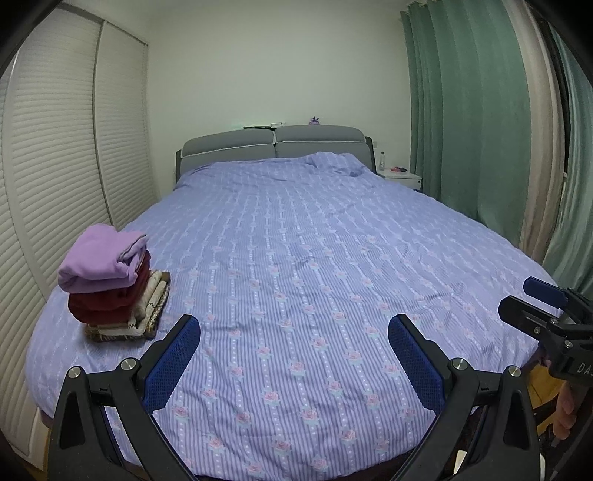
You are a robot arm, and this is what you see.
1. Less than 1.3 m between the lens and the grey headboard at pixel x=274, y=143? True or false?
False
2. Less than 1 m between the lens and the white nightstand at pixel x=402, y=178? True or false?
False
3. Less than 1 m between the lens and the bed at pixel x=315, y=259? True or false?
True
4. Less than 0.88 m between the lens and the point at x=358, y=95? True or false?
False
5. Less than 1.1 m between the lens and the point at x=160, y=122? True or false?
False
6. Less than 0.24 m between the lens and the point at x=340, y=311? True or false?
False
